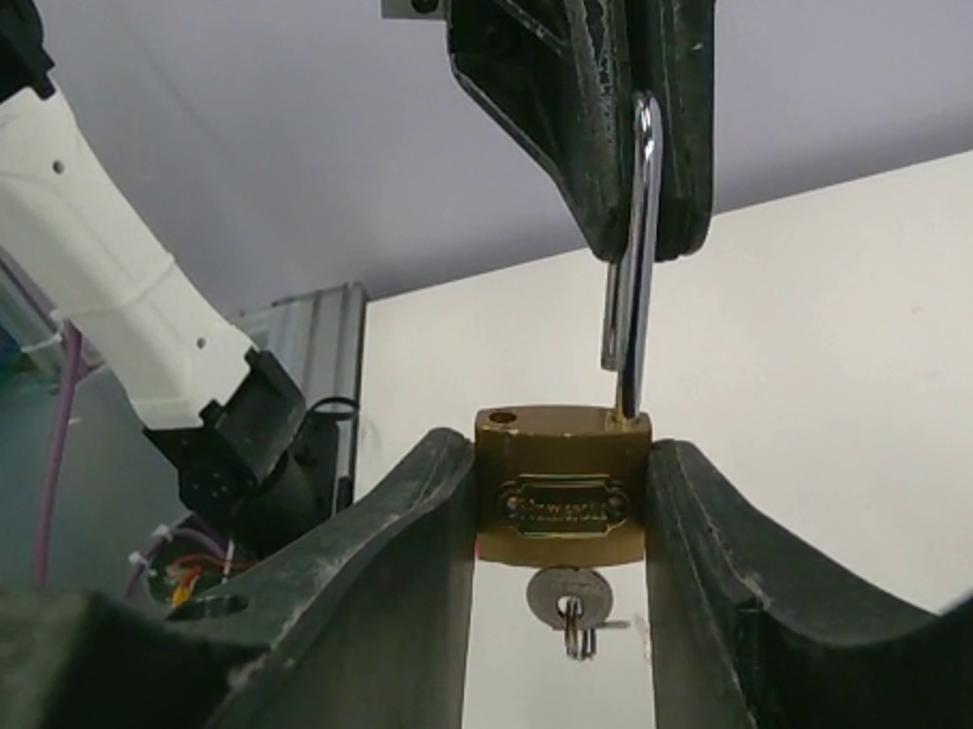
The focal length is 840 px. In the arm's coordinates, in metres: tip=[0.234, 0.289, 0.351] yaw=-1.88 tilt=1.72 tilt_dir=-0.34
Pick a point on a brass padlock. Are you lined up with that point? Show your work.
Brass padlock: at (561, 482)
Going straight down, the gripper lands at: (564, 451)
Gap right in the picture ≈ 0.000 m
Gap up in the picture ≈ -0.011 m
Picture right, in the arm's axes = (cos(yaw), sin(yaw)) = (cos(-1.88), sin(-1.88)) = (-0.304, -0.953)
Picture up, in the arm's axes = (-sin(yaw), cos(yaw)) = (0.953, -0.304)
Move = gap right × picture right + gap up × picture up = 0.000 × (-0.304, -0.953) + (-0.011) × (0.953, -0.304) = (-0.010, 0.003) m
Goal = tip + move = (0.234, 0.289) + (-0.010, 0.003) = (0.224, 0.292) m
Distance to move = √((-0.010)² + 0.003²) = 0.010 m
Lined up (within 0.02 m)? 0.010 < 0.02, so yes
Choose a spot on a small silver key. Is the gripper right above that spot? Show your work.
Small silver key: at (572, 603)
Going straight down, the gripper lands at: (564, 451)
Gap right in the picture ≈ -0.002 m
Gap up in the picture ≈ -0.021 m
Picture right, in the arm's axes = (cos(yaw), sin(yaw)) = (cos(-1.88), sin(-1.88)) = (-0.304, -0.953)
Picture up, in the arm's axes = (-sin(yaw), cos(yaw)) = (0.953, -0.304)
Move = gap right × picture right + gap up × picture up = -0.002 × (-0.304, -0.953) + (-0.021) × (0.953, -0.304) = (-0.019, 0.008) m
Goal = tip + move = (0.234, 0.289) + (-0.019, 0.008) = (0.215, 0.297) m
Distance to move = √((-0.019)² + 0.008²) = 0.021 m
Lined up (within 0.02 m)? 0.021 ≥ 0.02, so no
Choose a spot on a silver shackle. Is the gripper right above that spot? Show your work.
Silver shackle: at (634, 257)
Going straight down, the gripper lands at: (564, 451)
Gap right in the picture ≈ 0.017 m
Gap up in the picture ≈ 0.015 m
Picture right, in the arm's axes = (cos(yaw), sin(yaw)) = (cos(-1.88), sin(-1.88)) = (-0.304, -0.953)
Picture up, in the arm's axes = (-sin(yaw), cos(yaw)) = (0.953, -0.304)
Move = gap right × picture right + gap up × picture up = 0.017 × (-0.304, -0.953) + 0.015 × (0.953, -0.304) = (0.009, -0.021) m
Goal = tip + move = (0.234, 0.289) + (0.009, -0.021) = (0.243, 0.268) m
Distance to move = √(0.009² + (-0.021)²) = 0.023 m
Lined up (within 0.02 m)? 0.023 ≥ 0.02, so no
